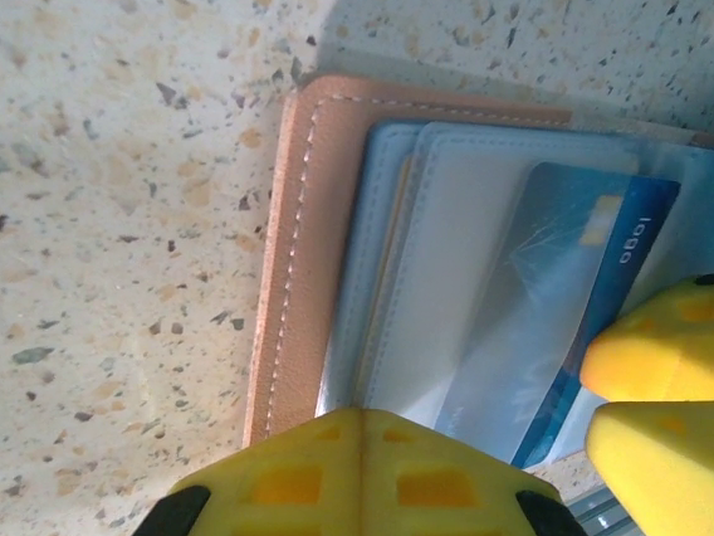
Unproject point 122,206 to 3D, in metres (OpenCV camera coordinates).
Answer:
(-0.031, -0.008, 0.064)

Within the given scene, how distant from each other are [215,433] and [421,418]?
0.041m

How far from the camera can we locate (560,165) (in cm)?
8.7

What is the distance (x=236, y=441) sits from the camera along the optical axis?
9.5 cm

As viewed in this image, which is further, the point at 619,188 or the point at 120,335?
the point at 619,188

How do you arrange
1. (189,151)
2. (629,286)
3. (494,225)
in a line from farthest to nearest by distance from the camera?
1. (629,286)
2. (494,225)
3. (189,151)

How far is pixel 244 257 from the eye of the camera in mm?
77

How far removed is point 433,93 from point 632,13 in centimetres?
5.0

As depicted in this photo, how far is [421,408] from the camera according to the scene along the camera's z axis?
101 mm

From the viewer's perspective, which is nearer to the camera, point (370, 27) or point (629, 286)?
point (370, 27)

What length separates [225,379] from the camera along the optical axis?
8.7cm

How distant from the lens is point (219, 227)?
0.073 metres

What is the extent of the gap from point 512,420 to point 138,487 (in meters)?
0.085

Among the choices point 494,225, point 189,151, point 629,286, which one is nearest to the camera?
point 189,151

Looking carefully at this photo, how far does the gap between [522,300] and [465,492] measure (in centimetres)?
4.5

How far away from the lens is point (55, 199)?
0.060 m

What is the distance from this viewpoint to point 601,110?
102mm

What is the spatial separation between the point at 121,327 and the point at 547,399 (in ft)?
0.334

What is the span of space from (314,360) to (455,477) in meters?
0.031

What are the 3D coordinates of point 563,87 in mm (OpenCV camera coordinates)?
(40, -35, 94)

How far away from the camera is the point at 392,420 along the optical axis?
0.084m

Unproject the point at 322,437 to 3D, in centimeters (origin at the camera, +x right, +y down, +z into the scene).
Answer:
(-0.6, 2.7, 7.9)
